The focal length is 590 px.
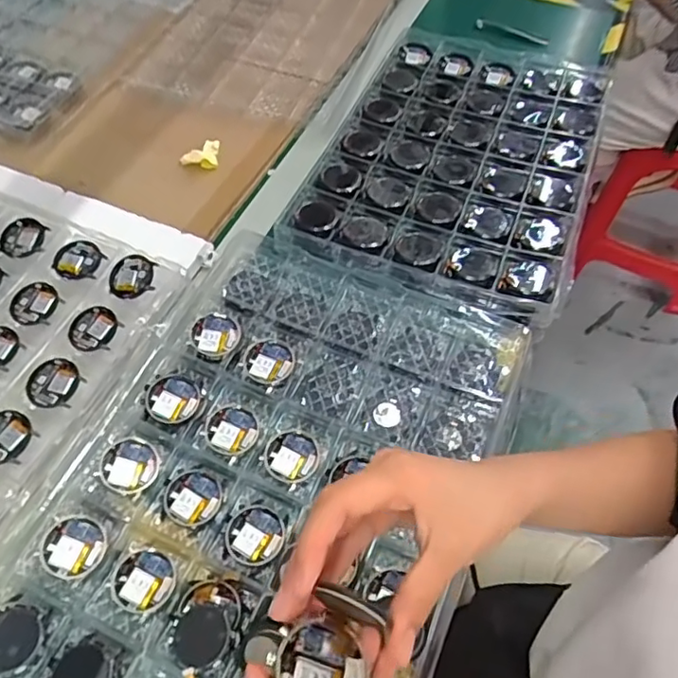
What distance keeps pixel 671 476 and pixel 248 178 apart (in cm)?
55.9

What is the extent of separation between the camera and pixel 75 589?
0.43m

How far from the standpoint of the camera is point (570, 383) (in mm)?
1369

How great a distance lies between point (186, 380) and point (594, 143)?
1.820 feet

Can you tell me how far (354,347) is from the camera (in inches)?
21.18

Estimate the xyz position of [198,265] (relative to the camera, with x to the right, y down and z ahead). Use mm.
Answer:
(-150, -78, 626)

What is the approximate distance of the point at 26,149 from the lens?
737mm

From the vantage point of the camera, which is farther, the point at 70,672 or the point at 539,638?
the point at 539,638

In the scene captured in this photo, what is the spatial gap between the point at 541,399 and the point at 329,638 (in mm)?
1156

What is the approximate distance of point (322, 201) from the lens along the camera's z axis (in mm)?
656

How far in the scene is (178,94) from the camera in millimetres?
785

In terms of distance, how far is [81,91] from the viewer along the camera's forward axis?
80.5cm

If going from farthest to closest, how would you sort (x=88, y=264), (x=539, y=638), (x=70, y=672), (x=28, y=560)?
(x=88, y=264)
(x=539, y=638)
(x=28, y=560)
(x=70, y=672)

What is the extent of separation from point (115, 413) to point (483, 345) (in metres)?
0.33

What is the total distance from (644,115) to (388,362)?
35.97 inches

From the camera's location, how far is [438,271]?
597mm

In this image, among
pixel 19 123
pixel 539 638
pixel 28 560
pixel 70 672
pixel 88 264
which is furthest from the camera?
pixel 19 123

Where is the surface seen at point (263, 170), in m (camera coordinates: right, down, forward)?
(-0.094, -0.210, 0.736)

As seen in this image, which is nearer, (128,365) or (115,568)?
(115,568)

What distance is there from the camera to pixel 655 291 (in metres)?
1.56

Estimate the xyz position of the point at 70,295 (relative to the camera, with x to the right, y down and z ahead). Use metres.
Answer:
(-0.254, -0.041, 0.556)

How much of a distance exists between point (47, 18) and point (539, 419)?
119.2 cm

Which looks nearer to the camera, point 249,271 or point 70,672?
point 70,672
